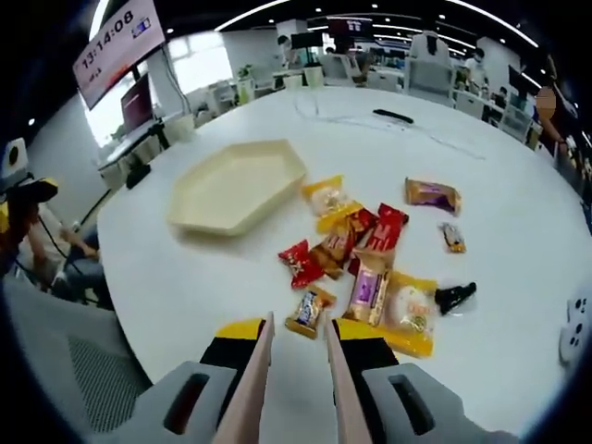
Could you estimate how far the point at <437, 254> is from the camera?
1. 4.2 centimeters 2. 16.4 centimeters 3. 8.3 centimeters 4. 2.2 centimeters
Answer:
2
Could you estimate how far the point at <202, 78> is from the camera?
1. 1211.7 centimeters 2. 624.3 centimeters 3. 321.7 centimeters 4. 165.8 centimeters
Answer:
3
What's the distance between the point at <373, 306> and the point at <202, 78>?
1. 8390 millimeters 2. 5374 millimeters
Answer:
2
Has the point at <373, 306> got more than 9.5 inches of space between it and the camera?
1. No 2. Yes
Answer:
1
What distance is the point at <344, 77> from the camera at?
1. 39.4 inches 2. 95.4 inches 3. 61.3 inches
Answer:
3
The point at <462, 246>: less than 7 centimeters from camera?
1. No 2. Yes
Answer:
1
